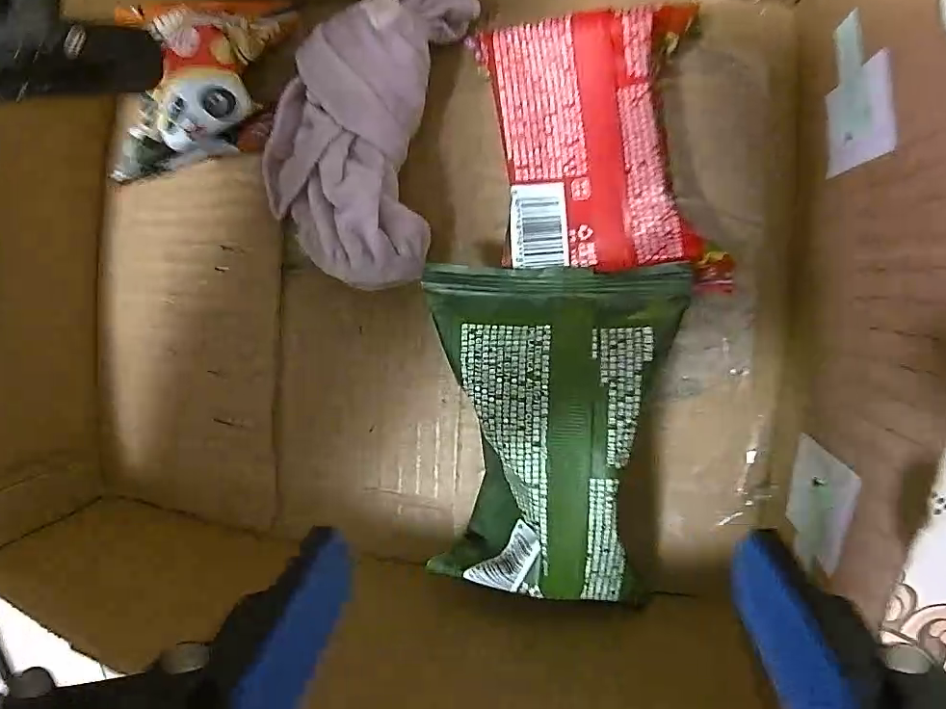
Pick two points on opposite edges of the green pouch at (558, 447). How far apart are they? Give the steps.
Real size ~ 10.4 cm
Edge pixels: (557, 268), (560, 598)
Apparent size = sqrt((560 - 557)**2 + (598 - 268)**2) = 330 px
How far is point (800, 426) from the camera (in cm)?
18.2
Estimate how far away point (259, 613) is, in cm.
8.1
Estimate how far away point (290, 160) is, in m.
0.186
